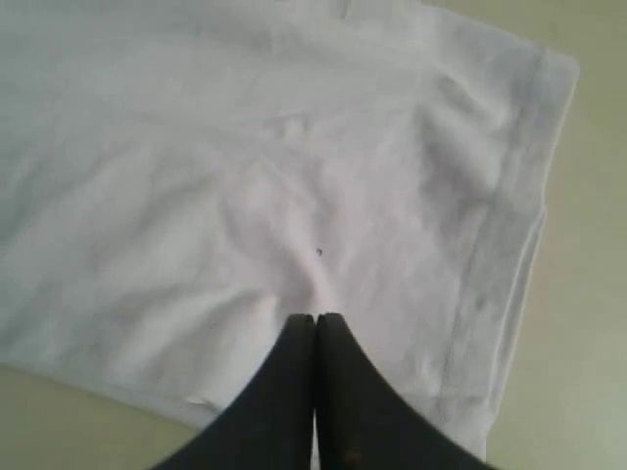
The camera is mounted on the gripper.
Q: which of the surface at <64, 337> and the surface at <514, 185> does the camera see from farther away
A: The surface at <514, 185> sits farther back.
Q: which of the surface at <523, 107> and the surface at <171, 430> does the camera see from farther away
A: The surface at <523, 107> sits farther back.
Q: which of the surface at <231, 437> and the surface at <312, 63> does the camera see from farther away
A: The surface at <312, 63> sits farther back.
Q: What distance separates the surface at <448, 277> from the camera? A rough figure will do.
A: Roughly 23 cm from the viewpoint.
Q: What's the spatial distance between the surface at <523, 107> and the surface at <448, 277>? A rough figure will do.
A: The distance is about 10 cm.
